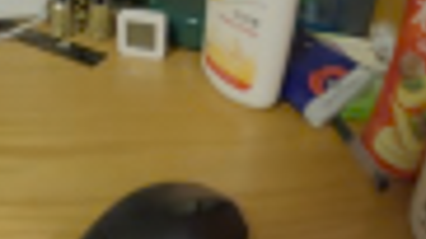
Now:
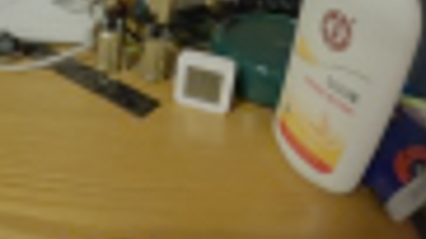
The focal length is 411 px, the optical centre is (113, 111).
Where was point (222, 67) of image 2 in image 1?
[154, 19]
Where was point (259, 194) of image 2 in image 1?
[193, 113]
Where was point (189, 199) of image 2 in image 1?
[134, 120]
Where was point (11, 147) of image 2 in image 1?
out of view
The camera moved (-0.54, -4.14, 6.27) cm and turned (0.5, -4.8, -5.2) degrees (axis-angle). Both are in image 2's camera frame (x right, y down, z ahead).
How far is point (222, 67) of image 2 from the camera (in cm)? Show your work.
Same point in image 1: (154, 19)
Lens distortion: small
Corrected for the turn = (154, 19) rotated by (-0.5, 4.8, 5.2) degrees = (197, 27)
Shift in y = 27 − 67 = -40 px
Pixels from centre = 27 − 111 = -84 px
Depth = (focal length × move down − pixels from centre × move ahead) ÷ shift = (411 × (-4.14) − (-84) × 6.27) ÷ (-40) = (-1701.54 − (-526.68)) ÷ (-40) = -1174.86 ÷ (-40) = 29.4 cm
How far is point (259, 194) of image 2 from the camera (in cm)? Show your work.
Same point in image 1: (193, 113)
Lens distortion: too large to triangulate
Estimated depth ≈ 24.4 cm
